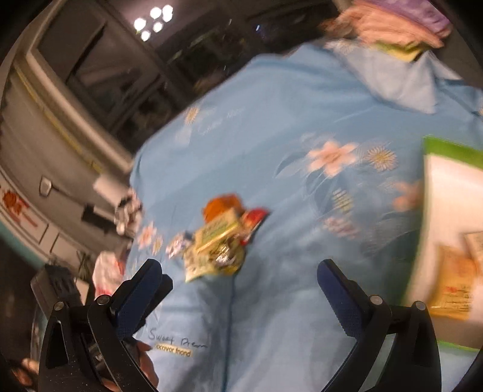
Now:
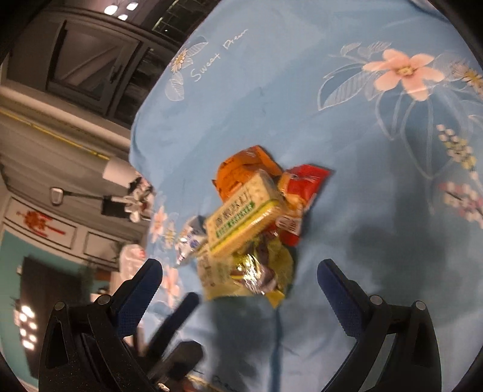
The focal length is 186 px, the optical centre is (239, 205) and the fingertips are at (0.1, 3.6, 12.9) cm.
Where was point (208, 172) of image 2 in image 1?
[196, 203]
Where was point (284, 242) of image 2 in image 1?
[240, 244]
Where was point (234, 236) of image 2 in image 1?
[212, 241]
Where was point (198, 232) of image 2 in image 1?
[186, 240]
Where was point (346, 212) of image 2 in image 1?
[274, 231]
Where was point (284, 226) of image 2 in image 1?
[241, 236]
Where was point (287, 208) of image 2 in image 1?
[244, 228]
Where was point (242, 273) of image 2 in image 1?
[215, 257]
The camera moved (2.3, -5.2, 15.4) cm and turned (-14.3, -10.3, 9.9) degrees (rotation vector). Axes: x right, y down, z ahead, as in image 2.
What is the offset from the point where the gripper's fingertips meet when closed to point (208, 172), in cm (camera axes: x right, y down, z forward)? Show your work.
In image 1: (196, 203)
Lens distortion: small
With the camera's turn undone = (196, 203) rotated by (14.3, 10.3, -9.9) degrees = (226, 161)
Shift in x = 226 − 208 = 18 px
Pixels from centre = 226 − 239 = -13 px
Depth = (focal length × move right − pixels from centre × move ahead) ÷ shift = (186 × 2.3 − (-13) × 15.4) ÷ 18 = (427.8 − (-200.2)) ÷ 18 = 628 ÷ 18 = 34.9 cm
Right of the camera ≈ -6.0 cm
Down from the camera ≈ -6.2 cm
From the fingertips = (right, down, depth) − fingertips = (-6.0, -6.2, 34.9) − (0.1, 3.6, 12.9) = (-6.1, -9.8, 22.0) cm
Between the fingers? no
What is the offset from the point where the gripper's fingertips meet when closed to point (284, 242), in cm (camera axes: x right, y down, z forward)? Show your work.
In image 1: (240, 244)
Lens distortion: small
With the camera's turn undone = (240, 244) rotated by (14.3, 10.3, -9.9) degrees = (276, 194)
Shift in y = 194 − 242 = -48 px
Pixels from centre = 194 − 205 = -11 px
Depth = (focal length × move down − pixels from centre × move ahead) ÷ shift = (186 × (-5.2) − (-11) × 15.4) ÷ (-48) = (-967.2 − (-169.4)) ÷ (-48) = -797.8 ÷ (-48) = 16.6 cm
Right of the camera = (x − centre x) × depth ÷ focal length = (284 − 239) × 16.6 ÷ 186 = 4.0 cm
Down from the camera = (y − centre y) × depth ÷ focal length = (242 − 205) × 16.6 ÷ 186 = 3.3 cm
From the fingertips = (right, down, depth) − fingertips = (4.0, 3.3, 16.6) − (0.1, 3.6, 12.9) = (3.9, -0.3, 3.7) cm
Between the fingers? no
